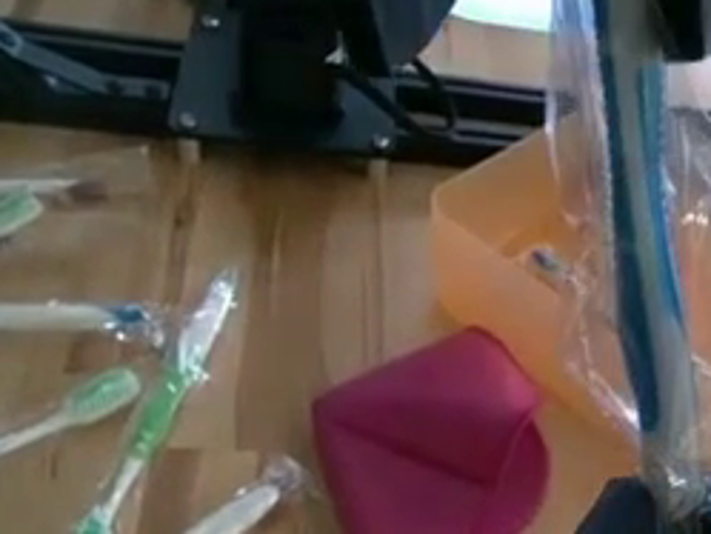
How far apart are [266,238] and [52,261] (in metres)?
0.10

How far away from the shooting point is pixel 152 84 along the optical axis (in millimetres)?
587

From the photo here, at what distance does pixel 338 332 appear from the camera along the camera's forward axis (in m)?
0.49

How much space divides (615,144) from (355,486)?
337 millimetres

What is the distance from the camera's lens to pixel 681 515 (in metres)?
0.09

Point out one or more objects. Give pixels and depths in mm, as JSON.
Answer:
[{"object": "magenta cloth", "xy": [429, 472], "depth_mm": 412}]

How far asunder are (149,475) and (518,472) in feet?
0.52

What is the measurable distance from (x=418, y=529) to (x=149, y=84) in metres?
0.32

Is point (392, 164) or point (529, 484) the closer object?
point (529, 484)

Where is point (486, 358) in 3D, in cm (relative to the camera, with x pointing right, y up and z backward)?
(6.4, -4.4, -44.8)

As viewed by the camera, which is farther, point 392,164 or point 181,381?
point 392,164

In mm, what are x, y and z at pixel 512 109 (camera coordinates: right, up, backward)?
(105, 105, -624)

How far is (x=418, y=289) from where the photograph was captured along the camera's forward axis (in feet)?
1.69

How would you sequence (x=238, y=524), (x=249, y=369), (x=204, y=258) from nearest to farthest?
(x=238, y=524) → (x=249, y=369) → (x=204, y=258)

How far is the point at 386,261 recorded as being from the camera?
528 mm

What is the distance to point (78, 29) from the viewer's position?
25.11 inches

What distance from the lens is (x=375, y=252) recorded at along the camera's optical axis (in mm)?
532

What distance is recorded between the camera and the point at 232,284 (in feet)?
1.66
